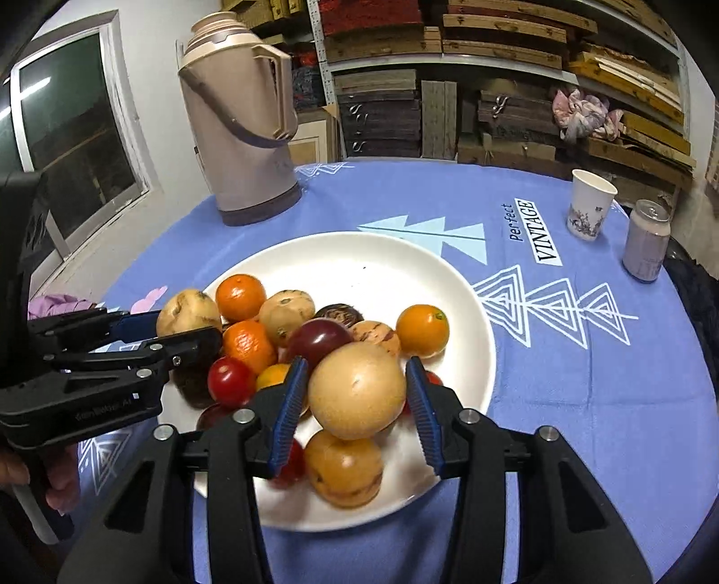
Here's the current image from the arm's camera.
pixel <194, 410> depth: 18cm
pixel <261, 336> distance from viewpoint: 18cm
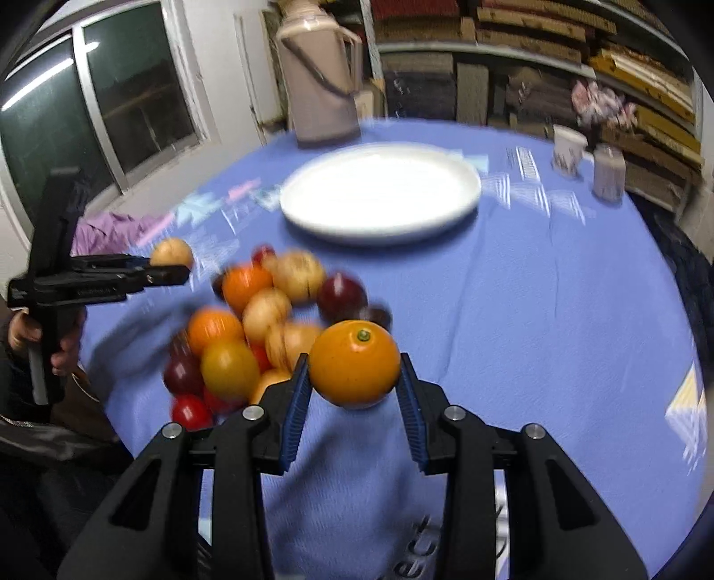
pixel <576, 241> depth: 24cm
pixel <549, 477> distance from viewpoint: 4cm
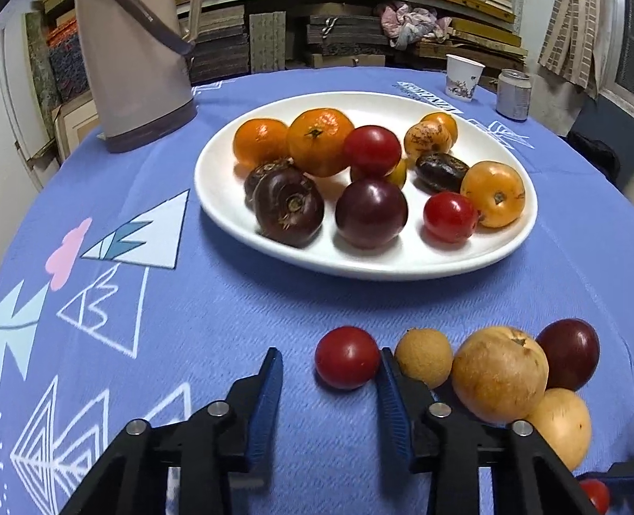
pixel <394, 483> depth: 9cm
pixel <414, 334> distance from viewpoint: 11cm
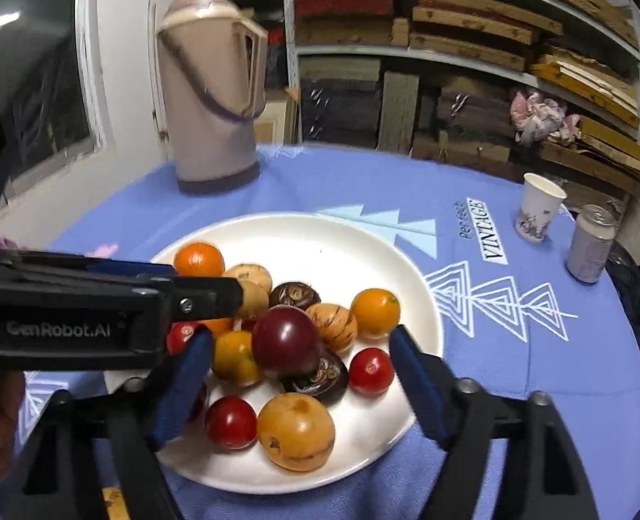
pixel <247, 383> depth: 16cm
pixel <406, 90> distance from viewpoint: 107cm
